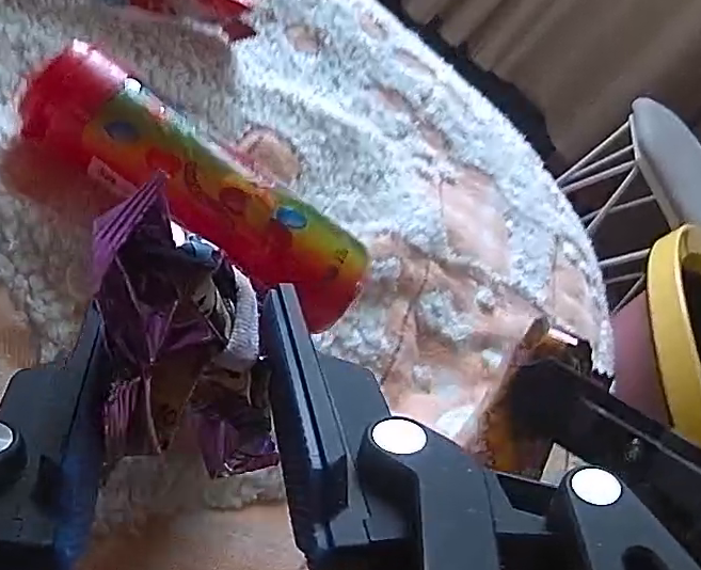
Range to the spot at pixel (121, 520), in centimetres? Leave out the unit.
12.5

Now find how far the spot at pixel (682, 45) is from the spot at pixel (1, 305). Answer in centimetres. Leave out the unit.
136.8

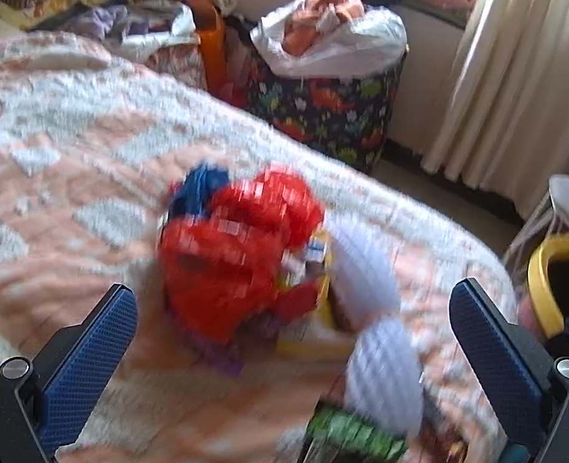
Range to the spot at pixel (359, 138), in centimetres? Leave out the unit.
119.6

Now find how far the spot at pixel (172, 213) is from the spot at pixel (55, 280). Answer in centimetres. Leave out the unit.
9.0

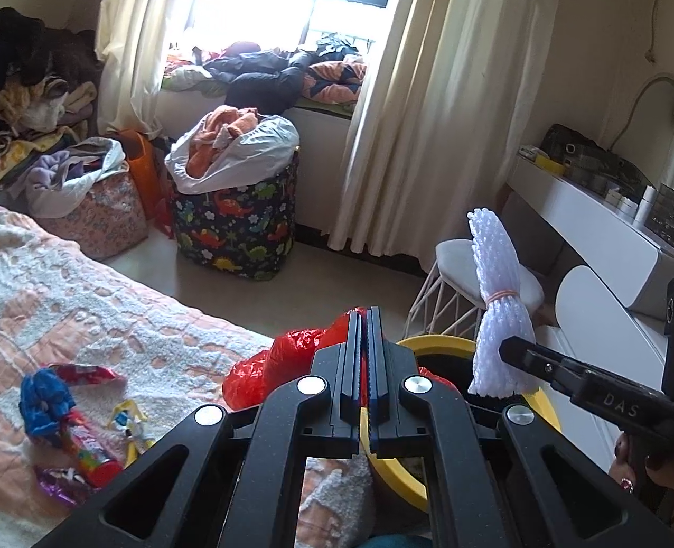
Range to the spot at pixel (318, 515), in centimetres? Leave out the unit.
23.7

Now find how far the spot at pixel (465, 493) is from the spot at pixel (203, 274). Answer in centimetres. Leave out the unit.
132.3

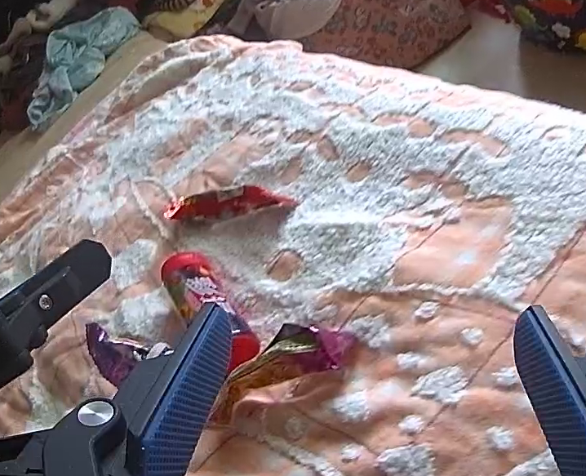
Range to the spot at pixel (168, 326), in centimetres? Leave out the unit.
31.6

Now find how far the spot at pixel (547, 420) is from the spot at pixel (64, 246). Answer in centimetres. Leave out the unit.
51.1

